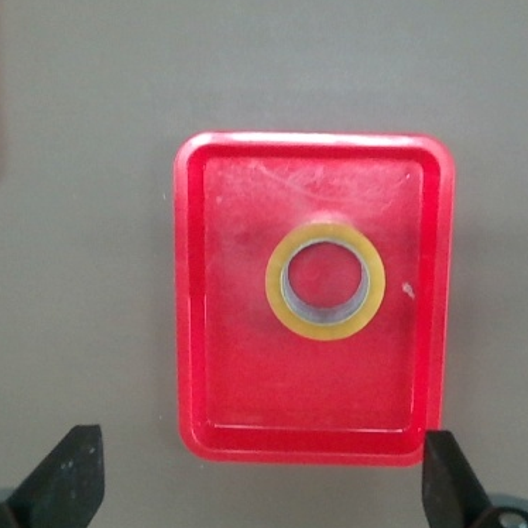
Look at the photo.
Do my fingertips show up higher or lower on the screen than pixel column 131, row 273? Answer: lower
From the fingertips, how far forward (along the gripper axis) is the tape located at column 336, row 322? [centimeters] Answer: ~34.3 cm
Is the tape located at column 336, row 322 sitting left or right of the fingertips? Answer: right
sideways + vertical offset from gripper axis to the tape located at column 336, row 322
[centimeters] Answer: 4.4 cm to the right, 5.4 cm down
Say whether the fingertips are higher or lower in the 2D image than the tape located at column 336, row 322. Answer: lower
